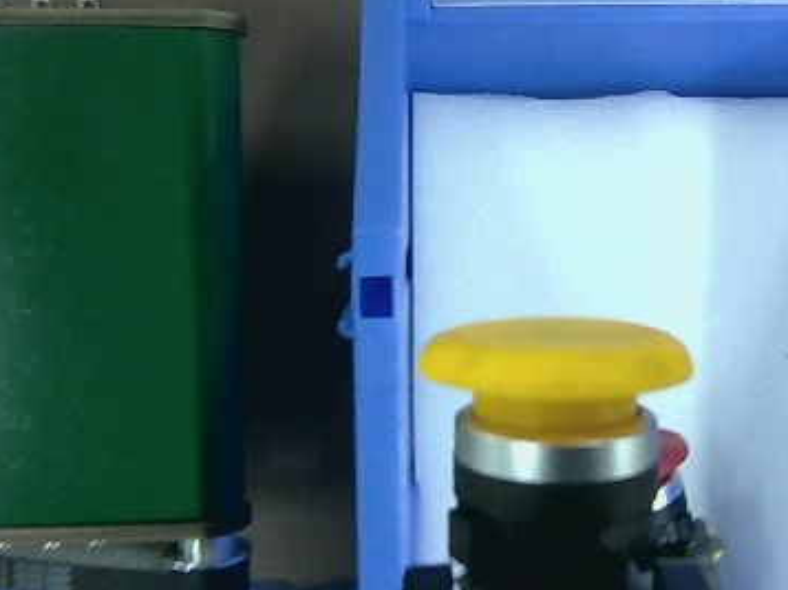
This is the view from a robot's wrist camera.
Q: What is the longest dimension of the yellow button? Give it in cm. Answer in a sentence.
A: It's about 3.8 centimetres long.
